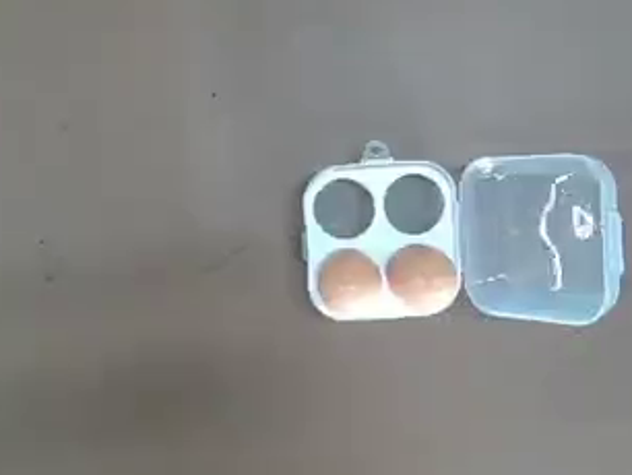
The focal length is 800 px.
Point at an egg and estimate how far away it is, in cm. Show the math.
Position in the image: (420, 271)
Endpoints: (398, 251), (449, 303)
Span in pixels = √((449 − 398)² + (303 − 251)²) = 73 px
Actual span ≈ 4.7 cm
Distance from the camera = focal length × actual span ÷ span in pixels = 800 × 4.7 ÷ 73 = 51.5 cm
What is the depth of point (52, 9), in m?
0.556
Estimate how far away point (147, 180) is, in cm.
56.6
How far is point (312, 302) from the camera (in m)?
0.571
